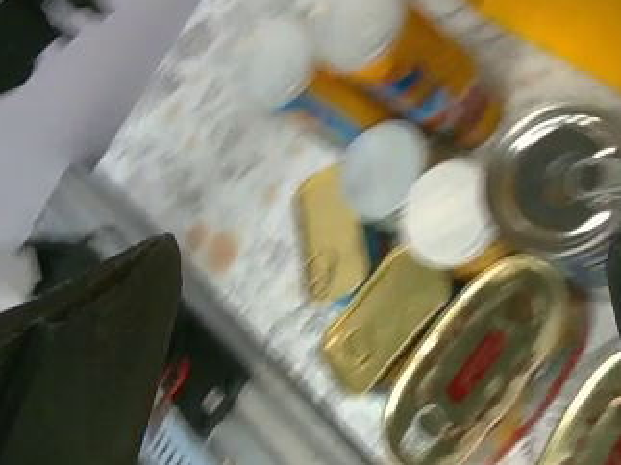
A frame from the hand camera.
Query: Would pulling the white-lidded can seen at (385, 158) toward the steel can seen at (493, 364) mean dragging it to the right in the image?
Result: Yes.
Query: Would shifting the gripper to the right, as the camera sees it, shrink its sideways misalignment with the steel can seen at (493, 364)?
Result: Yes.
